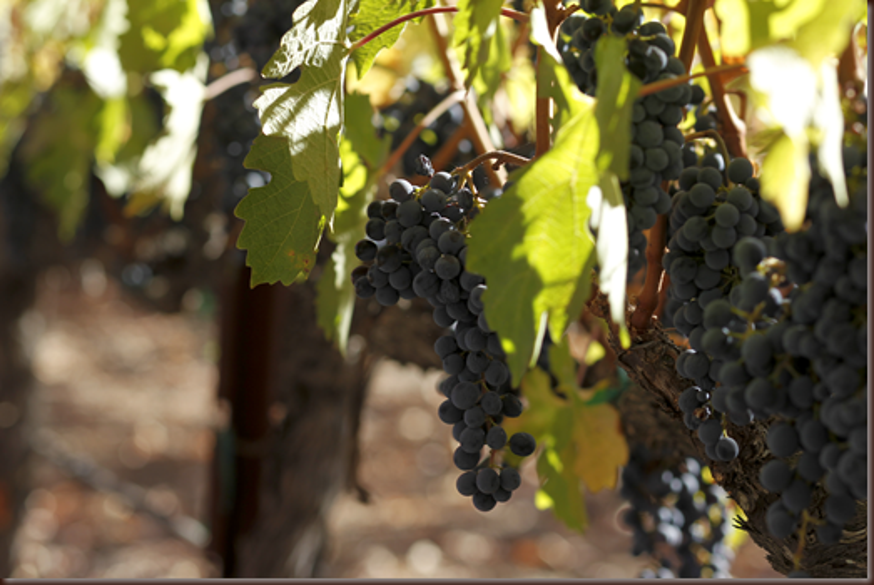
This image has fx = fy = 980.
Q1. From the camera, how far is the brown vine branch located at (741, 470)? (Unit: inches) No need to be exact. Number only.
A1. 20

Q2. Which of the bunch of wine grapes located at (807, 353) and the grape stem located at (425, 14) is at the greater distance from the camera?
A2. grape stem

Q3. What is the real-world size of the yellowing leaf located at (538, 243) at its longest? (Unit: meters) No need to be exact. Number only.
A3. 0.13

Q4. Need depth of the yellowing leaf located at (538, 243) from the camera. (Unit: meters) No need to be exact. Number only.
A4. 0.44

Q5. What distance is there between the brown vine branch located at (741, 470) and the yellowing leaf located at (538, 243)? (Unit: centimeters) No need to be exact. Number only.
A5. 17

